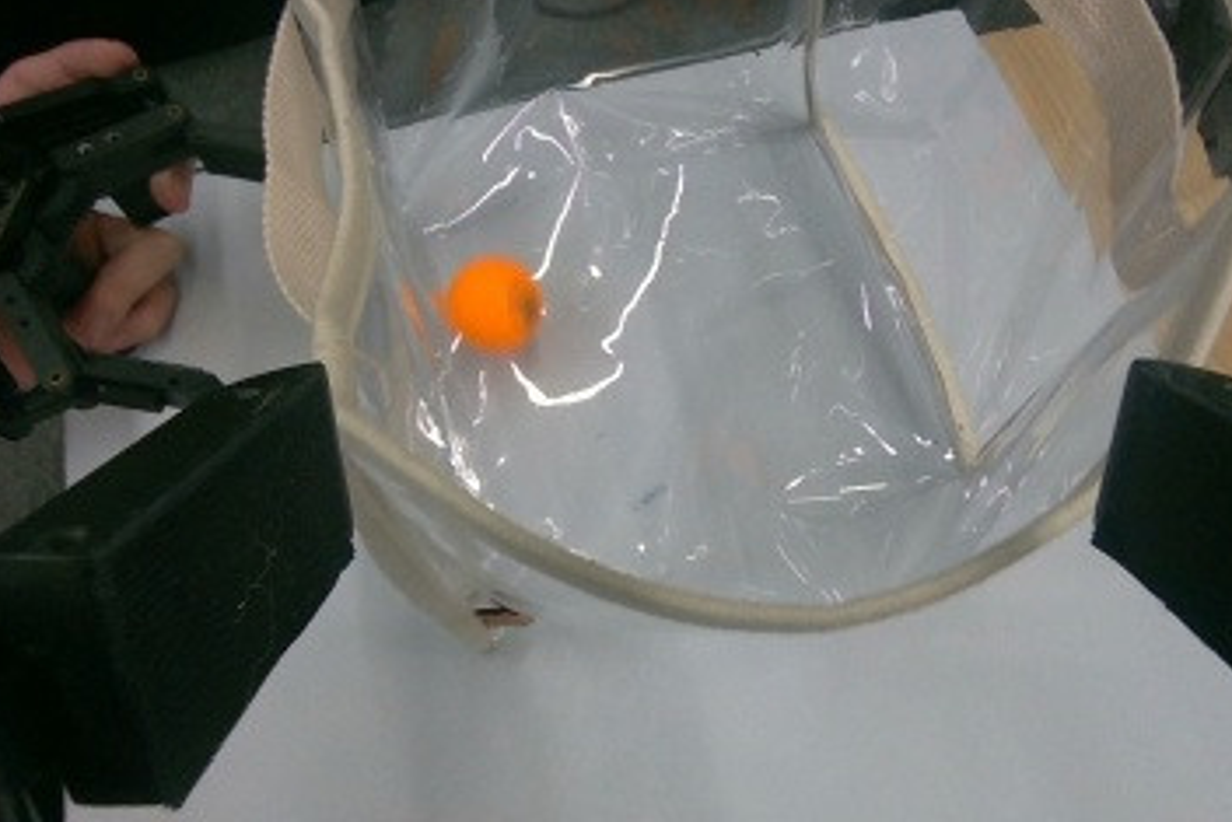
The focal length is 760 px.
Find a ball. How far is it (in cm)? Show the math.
Pixel: (495, 306)
Endpoints: (461, 270), (530, 339)
Apparent size = sqrt((530 - 461)^2 + (339 - 270)^2) = 98 px
Physical size: about 4.4 cm
Depth = focal length * physical size / apparent size = 760 * 4.4 / 98 = 34.1 cm
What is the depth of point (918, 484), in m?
0.333
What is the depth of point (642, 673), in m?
0.306
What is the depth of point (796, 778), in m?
0.292
